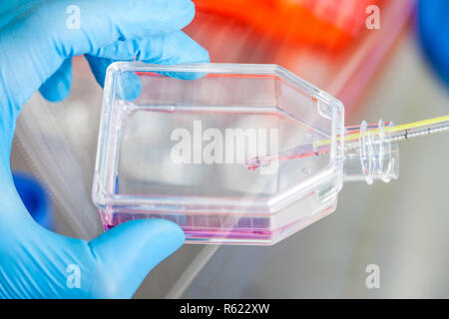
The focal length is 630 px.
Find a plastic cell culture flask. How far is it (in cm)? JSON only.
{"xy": [213, 149], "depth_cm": 19.7}
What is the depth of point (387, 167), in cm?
18.0
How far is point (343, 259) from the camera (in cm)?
20.9
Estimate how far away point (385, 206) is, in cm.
21.3
